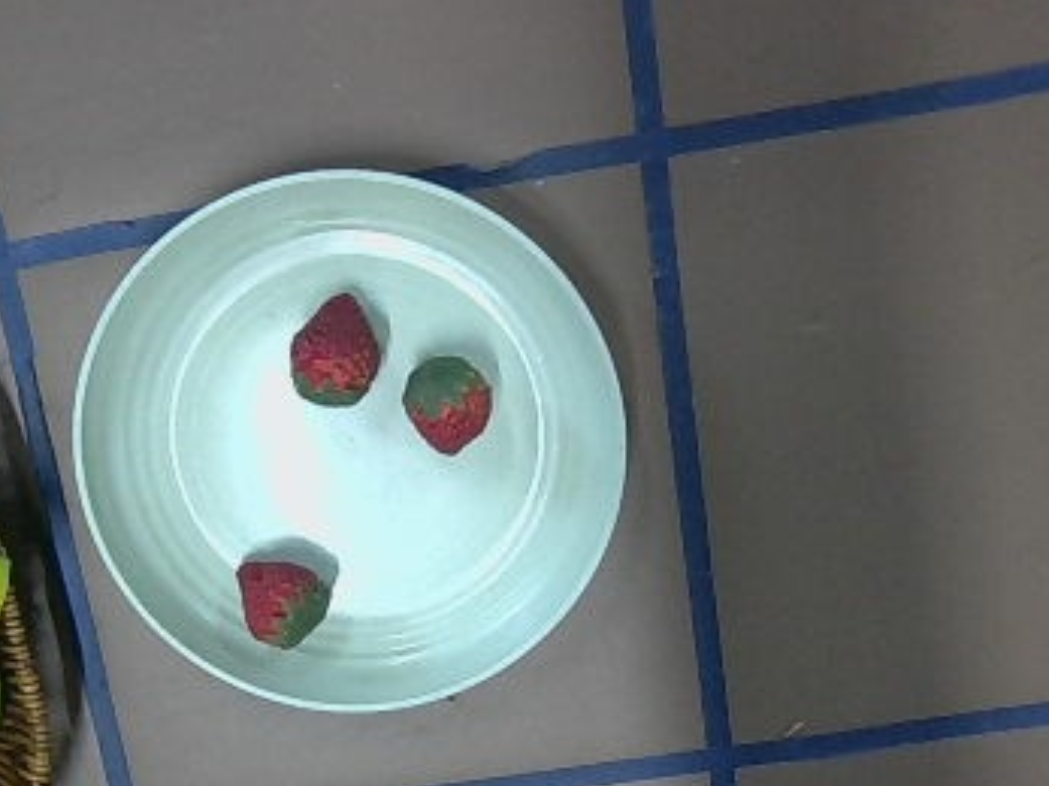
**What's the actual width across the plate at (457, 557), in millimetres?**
198 millimetres.

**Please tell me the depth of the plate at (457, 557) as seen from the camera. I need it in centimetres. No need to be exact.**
53 centimetres.

